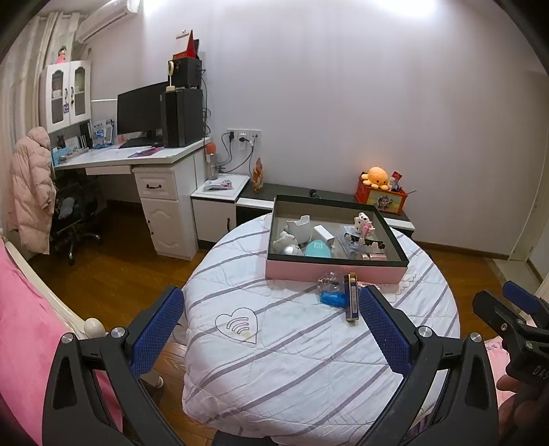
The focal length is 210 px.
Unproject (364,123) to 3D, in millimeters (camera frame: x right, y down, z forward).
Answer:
(640, -691, 1205)

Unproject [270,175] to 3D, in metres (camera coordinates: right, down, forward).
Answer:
(0.006, -0.364, 1.509)

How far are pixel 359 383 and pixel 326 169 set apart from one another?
1387mm

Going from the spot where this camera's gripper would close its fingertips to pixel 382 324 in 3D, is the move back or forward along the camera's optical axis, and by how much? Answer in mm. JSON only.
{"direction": "back", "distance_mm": 53}

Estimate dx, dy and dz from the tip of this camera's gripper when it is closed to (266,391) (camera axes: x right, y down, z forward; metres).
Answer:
(-0.003, 0.175, 0.076)

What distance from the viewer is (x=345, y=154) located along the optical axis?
4.403ft

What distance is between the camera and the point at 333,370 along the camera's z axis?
0.760ft

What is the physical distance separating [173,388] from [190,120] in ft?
4.85

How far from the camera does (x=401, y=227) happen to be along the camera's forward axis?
1154mm

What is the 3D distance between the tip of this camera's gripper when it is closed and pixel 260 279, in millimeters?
252

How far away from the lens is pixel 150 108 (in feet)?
3.83

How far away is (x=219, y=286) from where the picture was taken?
351mm

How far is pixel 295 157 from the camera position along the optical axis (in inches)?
55.60

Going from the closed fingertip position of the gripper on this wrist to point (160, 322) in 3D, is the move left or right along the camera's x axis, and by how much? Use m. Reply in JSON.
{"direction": "left", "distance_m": 0.049}

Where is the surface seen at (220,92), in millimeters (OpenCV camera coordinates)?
(-341, -925, 1223)

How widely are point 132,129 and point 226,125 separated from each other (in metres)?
0.76

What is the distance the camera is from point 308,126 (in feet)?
4.22

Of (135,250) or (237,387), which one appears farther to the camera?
(135,250)

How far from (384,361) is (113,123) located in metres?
2.33

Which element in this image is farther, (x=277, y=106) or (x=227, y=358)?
(x=277, y=106)

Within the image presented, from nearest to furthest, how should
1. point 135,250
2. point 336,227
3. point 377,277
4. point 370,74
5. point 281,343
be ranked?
point 281,343 → point 377,277 → point 336,227 → point 370,74 → point 135,250

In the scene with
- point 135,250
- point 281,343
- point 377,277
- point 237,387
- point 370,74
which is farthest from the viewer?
point 135,250

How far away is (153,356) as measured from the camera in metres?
0.07

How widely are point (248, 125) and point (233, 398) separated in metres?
1.46

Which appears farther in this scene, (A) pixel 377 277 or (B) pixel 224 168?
(B) pixel 224 168

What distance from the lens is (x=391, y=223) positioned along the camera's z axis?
1.18 m

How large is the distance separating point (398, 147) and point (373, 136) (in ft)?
0.70
